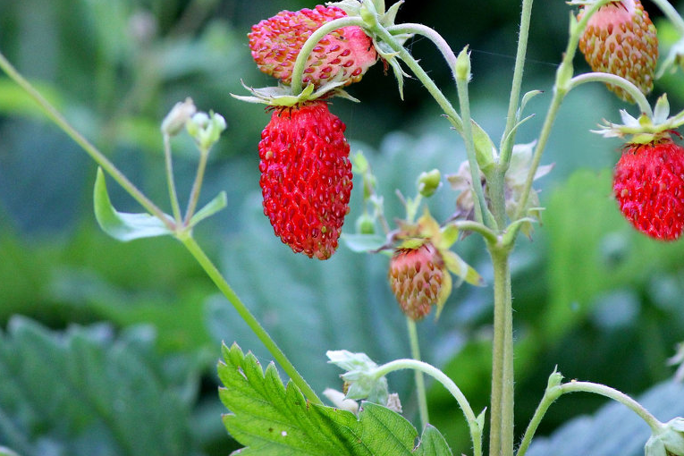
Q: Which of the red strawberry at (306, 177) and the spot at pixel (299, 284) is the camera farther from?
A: The farther one is the spot at pixel (299, 284).
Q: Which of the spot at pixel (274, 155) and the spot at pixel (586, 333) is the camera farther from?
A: The farther one is the spot at pixel (586, 333).
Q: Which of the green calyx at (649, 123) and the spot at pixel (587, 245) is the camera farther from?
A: The farther one is the spot at pixel (587, 245).
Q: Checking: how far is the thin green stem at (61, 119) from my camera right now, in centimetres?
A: 18 cm or so.
